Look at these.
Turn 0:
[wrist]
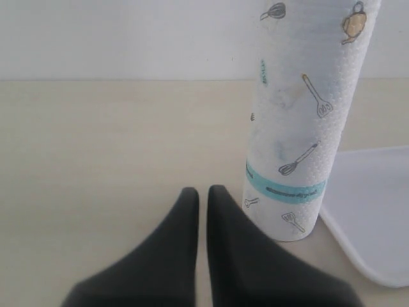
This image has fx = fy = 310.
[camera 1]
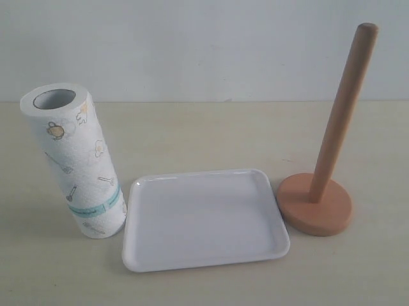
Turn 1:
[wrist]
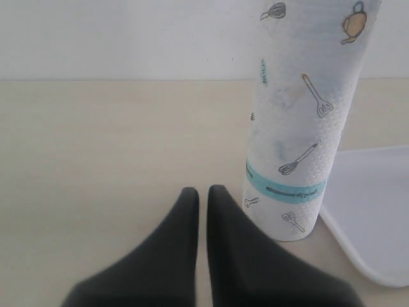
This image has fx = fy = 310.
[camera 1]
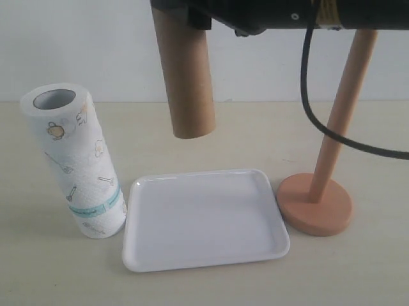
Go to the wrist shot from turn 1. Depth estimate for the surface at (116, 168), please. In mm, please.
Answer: 418mm
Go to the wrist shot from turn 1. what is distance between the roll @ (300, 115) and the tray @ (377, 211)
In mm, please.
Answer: 196mm
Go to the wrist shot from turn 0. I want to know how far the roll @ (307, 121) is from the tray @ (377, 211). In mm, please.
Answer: 189mm
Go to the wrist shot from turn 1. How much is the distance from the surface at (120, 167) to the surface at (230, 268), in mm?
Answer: 375mm
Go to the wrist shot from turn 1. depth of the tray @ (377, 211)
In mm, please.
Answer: 361mm
